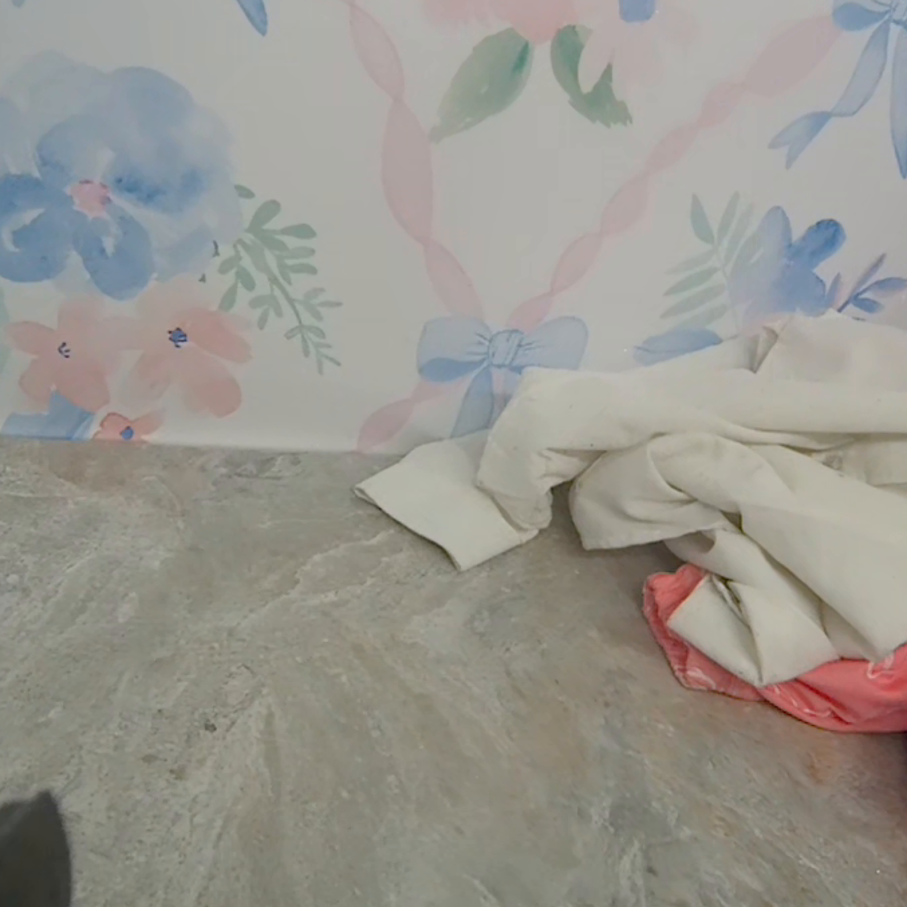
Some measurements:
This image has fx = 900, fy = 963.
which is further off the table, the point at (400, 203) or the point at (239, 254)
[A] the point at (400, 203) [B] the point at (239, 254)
A

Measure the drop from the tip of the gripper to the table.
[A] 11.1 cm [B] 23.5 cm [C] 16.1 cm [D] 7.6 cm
B

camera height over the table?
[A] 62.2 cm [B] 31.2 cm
B

